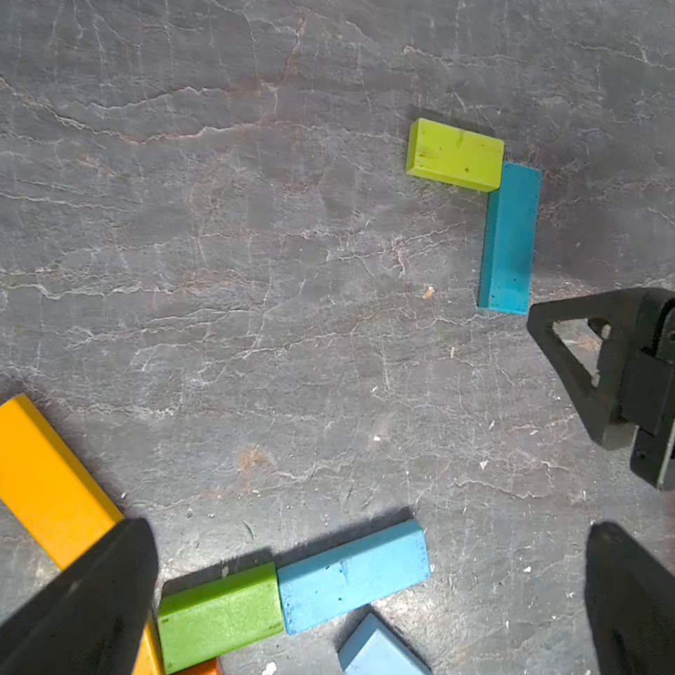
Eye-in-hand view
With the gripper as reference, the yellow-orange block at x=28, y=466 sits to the left.
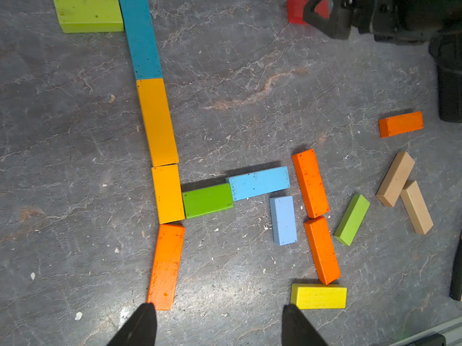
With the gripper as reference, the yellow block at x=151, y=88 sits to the left.
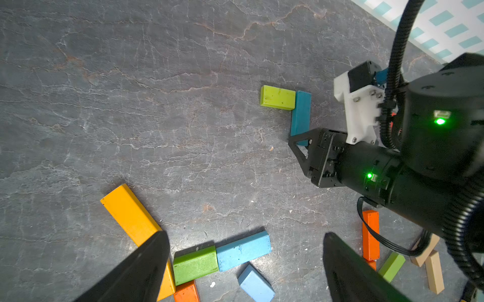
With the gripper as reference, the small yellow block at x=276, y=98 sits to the right.
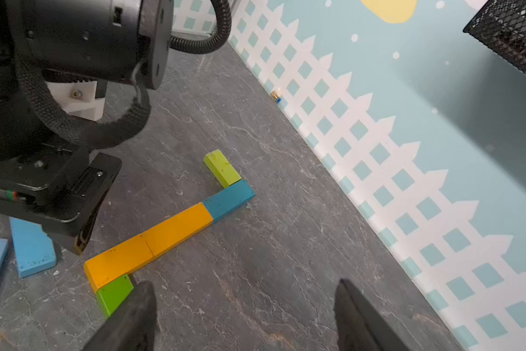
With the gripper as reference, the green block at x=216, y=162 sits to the left.
